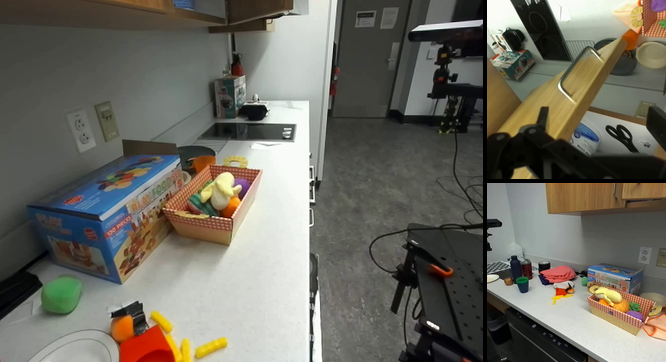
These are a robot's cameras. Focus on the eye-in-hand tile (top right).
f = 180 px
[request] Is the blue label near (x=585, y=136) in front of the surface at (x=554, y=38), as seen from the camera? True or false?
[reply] True
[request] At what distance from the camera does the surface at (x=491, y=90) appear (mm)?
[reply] 566 mm
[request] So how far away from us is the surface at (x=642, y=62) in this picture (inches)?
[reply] 38.4 in
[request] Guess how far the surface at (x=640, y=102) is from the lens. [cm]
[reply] 94.6 cm
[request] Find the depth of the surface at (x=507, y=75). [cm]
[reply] 140.0 cm
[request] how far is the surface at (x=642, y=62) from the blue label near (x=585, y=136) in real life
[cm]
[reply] 58.2 cm
